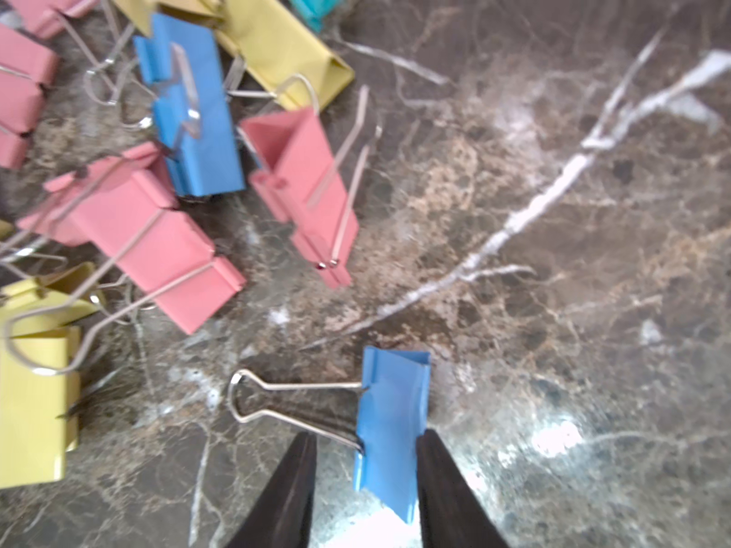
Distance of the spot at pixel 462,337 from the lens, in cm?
12.0

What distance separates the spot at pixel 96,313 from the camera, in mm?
134

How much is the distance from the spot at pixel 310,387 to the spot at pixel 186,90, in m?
0.110

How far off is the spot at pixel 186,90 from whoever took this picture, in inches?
4.1

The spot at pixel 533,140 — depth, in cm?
11.7

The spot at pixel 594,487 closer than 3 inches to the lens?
No

